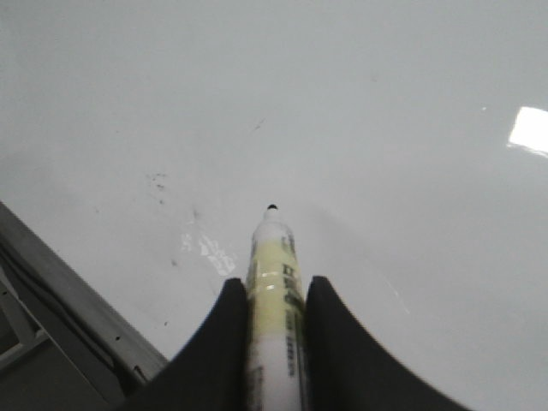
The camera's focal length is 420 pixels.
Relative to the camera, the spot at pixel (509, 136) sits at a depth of 8.1 inches.
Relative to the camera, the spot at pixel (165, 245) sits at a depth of 10.9 inches.
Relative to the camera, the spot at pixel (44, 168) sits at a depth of 13.9 inches.
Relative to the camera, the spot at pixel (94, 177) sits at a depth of 12.8 inches.
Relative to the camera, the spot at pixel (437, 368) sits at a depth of 7.6 inches.
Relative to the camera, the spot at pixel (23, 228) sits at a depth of 13.5 inches.
